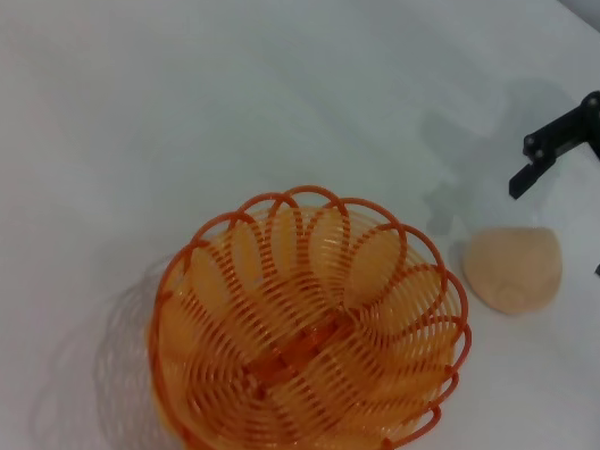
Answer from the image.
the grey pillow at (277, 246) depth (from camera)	Not visible.
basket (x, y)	(306, 332)
